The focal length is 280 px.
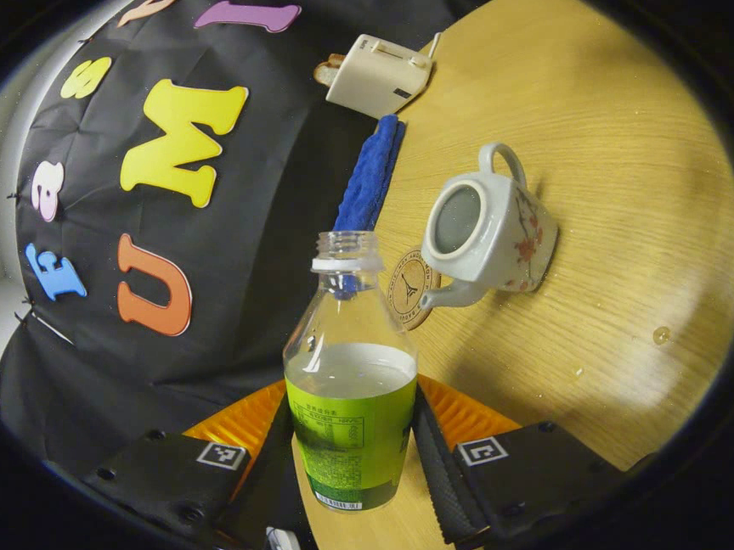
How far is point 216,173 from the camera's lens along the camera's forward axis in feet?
1.494

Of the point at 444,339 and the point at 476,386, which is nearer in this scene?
the point at 476,386

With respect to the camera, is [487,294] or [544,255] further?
[487,294]

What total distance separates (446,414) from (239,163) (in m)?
0.565

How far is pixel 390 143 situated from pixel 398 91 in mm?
118

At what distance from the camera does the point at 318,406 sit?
9.4 cm

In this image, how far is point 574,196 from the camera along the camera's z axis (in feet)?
0.358

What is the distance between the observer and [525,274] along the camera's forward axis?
4.30 inches

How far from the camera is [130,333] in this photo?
518mm

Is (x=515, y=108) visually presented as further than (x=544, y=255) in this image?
Yes

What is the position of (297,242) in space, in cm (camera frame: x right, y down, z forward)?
(-14.5, -7.8, 55.3)

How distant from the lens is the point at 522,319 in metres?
0.129

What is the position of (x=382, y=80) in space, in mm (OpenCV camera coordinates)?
(32, -344, 321)

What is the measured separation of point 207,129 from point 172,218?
9.13 inches

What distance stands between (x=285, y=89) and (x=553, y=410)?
2.198 ft

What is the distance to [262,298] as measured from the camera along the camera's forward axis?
576 mm

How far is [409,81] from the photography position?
12.49 inches

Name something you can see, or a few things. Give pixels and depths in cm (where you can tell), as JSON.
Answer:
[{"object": "worktop", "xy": [611, 213]}, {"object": "coaster", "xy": [409, 287], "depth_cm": 23.7}, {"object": "water bottle", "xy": [350, 400]}, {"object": "teapot", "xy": [488, 230], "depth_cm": 9.4}]
